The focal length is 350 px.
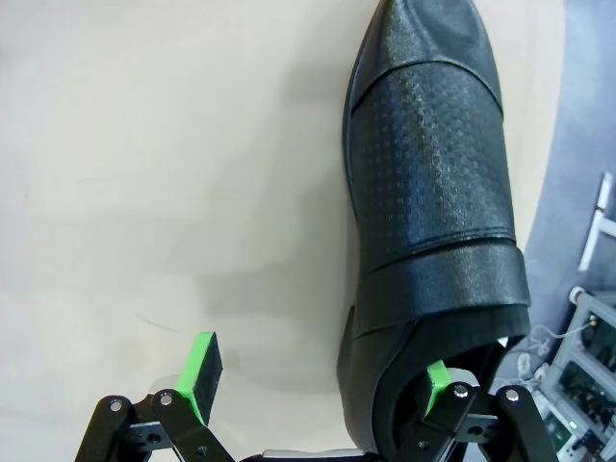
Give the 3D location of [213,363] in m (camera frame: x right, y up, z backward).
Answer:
(-0.036, -0.048, -0.124)

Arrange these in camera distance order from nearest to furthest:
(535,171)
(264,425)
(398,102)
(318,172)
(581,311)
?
(398,102)
(318,172)
(535,171)
(264,425)
(581,311)

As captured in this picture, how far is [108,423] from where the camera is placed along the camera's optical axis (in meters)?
0.077

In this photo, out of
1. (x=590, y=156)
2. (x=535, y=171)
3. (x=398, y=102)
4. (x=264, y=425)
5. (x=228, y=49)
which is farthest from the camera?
(x=590, y=156)

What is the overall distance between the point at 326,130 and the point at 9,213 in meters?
0.196

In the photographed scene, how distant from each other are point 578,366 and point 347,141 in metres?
1.962

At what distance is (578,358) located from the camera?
1.329 m

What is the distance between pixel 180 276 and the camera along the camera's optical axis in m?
0.187

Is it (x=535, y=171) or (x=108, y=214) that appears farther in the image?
(x=535, y=171)

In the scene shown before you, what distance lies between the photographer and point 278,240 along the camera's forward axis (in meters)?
0.189

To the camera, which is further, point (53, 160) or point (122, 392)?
point (122, 392)

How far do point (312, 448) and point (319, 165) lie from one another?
0.220m

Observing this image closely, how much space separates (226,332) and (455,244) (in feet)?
0.472

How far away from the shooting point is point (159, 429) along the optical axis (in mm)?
85

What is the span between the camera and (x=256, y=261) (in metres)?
0.190

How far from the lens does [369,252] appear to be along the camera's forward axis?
14.5 centimetres

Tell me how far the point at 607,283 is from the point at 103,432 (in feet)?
7.628

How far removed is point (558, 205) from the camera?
128.4 cm

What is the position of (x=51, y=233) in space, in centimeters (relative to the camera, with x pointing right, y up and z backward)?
(-15.0, 0.3, -16.6)

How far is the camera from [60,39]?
132mm

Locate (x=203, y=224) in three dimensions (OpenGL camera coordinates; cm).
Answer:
(-5.5, 0.7, -18.0)

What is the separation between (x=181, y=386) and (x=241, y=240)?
0.098m

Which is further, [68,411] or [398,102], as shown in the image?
[68,411]
